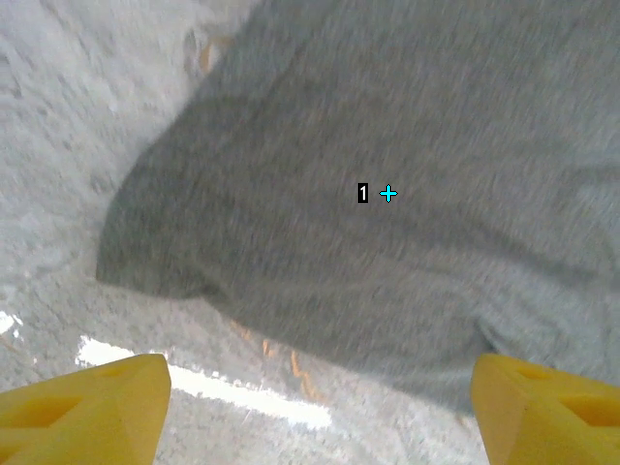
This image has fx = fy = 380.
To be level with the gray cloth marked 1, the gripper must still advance 9.1 cm.
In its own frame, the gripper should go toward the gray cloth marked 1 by 3.0 cm to the right and 1.5 cm up.
